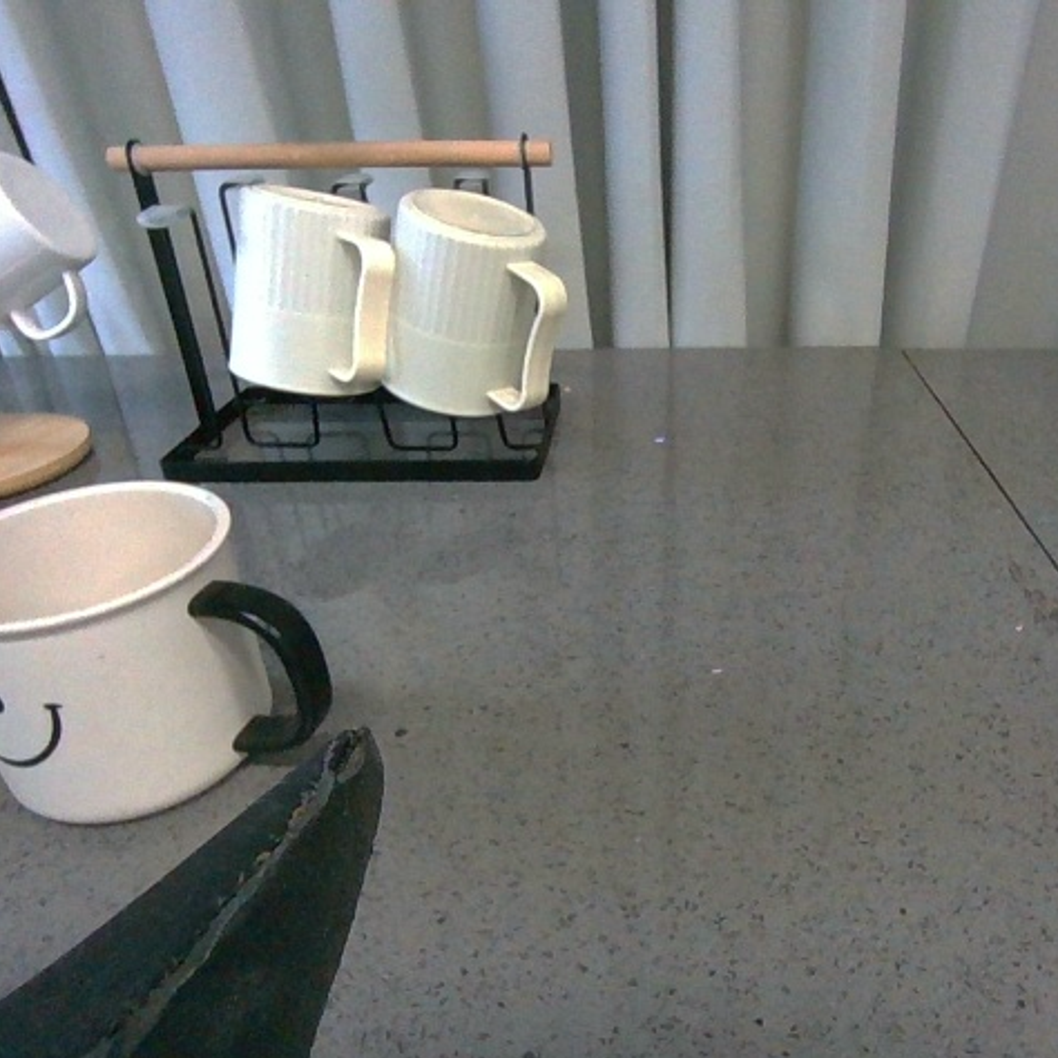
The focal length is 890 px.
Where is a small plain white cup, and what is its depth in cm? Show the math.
Location: (478, 311)
Endpoints: (471, 416), (483, 196)
Apparent span = √((483 - 471)² + (416 - 196)²) = 220 px
Real span ≈ 11.5 cm
Distance = focal length · real span / apparent span = 890 · 11.5 / 220 = 46.5 cm
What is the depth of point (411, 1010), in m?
0.239
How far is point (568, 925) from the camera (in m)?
0.261
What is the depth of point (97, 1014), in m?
0.060
